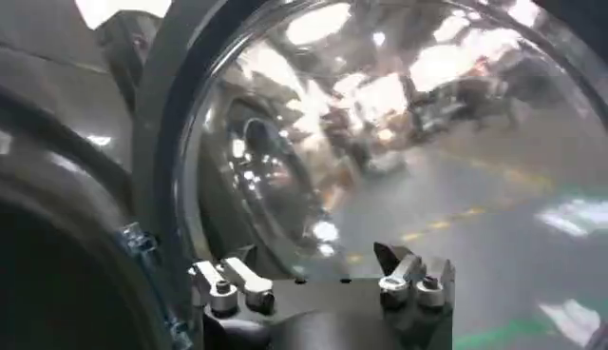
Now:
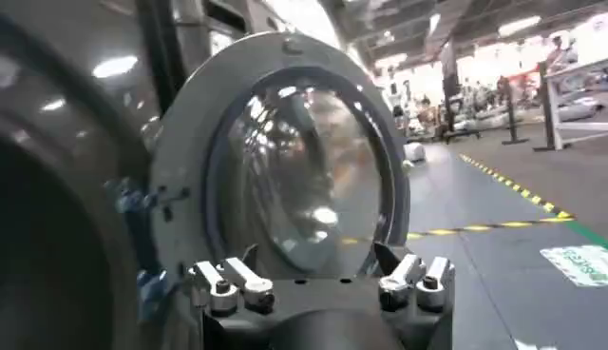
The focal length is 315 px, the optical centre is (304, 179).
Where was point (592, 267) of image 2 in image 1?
[585, 219]
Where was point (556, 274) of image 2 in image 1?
[555, 234]
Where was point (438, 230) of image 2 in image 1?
[436, 225]
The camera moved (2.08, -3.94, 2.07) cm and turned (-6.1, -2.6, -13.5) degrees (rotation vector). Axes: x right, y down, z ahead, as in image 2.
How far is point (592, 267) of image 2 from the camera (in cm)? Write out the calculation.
Same point in image 1: (585, 219)
Lens distortion: small
Without the rotation = (585, 219) rotated by (6.1, 2.6, 13.5) degrees = (592, 254)
Shift in y = 254 - 267 = -13 px
Pixels from centre = 254 - 179 = 75 px
Depth = (focal length * move down - pixels from centre * move ahead) / shift = (315 * (-3.94) - 75 * 2.07) / (-13) = (-1241.1 - 155.25) / (-13) = -1396.35 / (-13) = 107.4 cm
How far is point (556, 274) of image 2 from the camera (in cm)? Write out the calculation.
Same point in image 1: (555, 234)
Lens distortion: small
Without the rotation = (555, 234) rotated by (6.1, 2.6, 13.5) degrees = (557, 261)
Shift in y = 261 - 274 = -13 px
Pixels from centre = 261 - 179 = 82 px
Depth = (focal length * move down - pixels from centre * move ahead) / shift = (315 * (-3.94) - 82 * 2.07) / (-13) = (-1241.1 - 169.74) / (-13) = -1410.84 / (-13) = 108.5 cm
